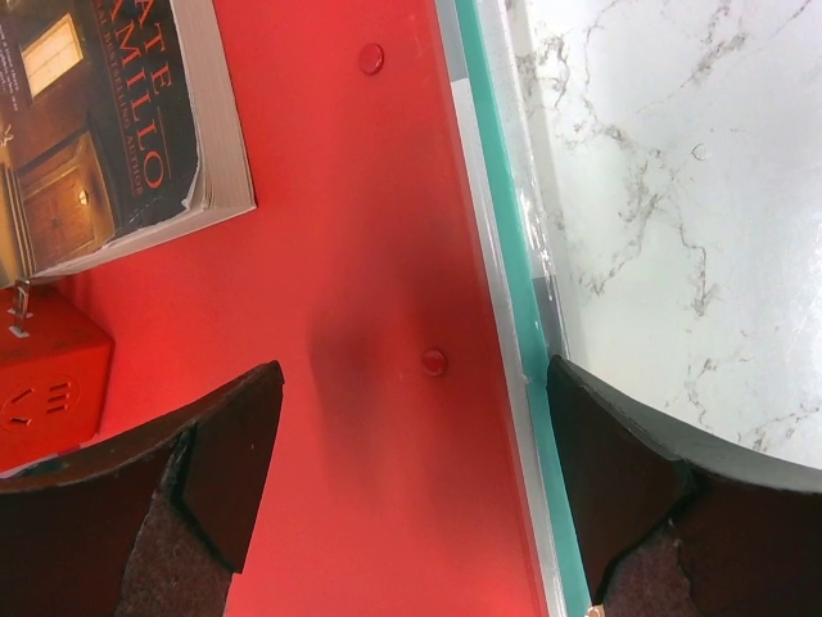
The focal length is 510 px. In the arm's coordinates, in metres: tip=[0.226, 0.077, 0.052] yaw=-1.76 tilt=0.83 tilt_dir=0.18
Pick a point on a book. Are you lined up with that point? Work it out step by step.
Book: pixel (123, 151)
Going straight down, the gripper lands at: (419, 369)
Offset right in the image: about -0.106 m
Offset up in the image: about 0.072 m
Image right, in the arm's axes = (cos(yaw), sin(yaw)) = (cos(-1.76), sin(-1.76)) = (-0.188, -0.982)
Image up, in the arm's axes = (-sin(yaw), cos(yaw)) = (0.982, -0.188)
Move = offset right * image right + offset up * image up = -0.106 * (-0.188, -0.982) + 0.072 * (0.982, -0.188) = (0.091, 0.091) m
Goal = tip + move = (0.226, 0.077) + (0.091, 0.091) = (0.317, 0.168) m
Distance to move = sqrt(0.091^2 + 0.091^2) = 0.129 m
Lined up (within 0.02 m)? 0.129 >= 0.02, so no
